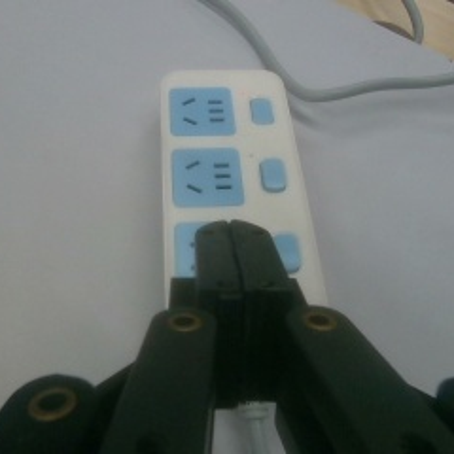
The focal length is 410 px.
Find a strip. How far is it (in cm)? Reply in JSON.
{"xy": [222, 142], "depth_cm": 21.4}
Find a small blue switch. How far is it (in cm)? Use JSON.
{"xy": [275, 174], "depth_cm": 20.4}
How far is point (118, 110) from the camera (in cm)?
25.8
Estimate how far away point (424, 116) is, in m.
0.269
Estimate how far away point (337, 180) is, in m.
0.244
